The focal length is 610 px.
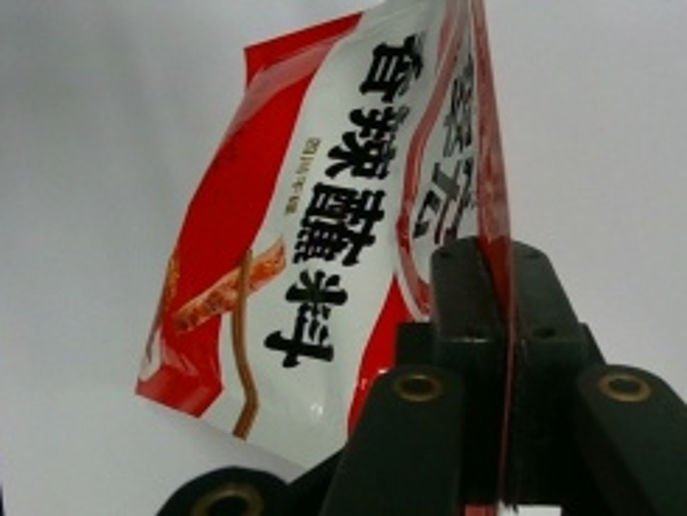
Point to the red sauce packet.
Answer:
(315, 236)

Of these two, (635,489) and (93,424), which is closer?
(635,489)

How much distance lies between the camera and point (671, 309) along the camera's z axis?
21.4cm

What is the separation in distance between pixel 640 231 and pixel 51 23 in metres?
0.275

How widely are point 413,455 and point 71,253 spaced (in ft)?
0.760

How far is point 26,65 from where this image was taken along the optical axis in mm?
292

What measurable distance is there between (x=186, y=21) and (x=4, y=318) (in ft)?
0.480

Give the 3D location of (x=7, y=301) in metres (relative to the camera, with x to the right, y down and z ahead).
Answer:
(-0.130, 0.017, 0.260)

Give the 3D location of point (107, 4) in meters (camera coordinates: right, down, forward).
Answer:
(-0.106, -0.116, 0.294)

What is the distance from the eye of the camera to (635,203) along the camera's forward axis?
0.228m

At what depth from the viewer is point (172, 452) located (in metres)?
0.232

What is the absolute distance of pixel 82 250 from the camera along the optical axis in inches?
10.28

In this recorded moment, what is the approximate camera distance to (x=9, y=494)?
0.781 feet

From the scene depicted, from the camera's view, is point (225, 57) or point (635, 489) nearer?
point (635, 489)

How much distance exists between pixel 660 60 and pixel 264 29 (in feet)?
0.569

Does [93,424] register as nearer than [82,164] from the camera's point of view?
Yes

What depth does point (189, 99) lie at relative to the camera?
0.897 feet

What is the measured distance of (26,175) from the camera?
27.5 cm
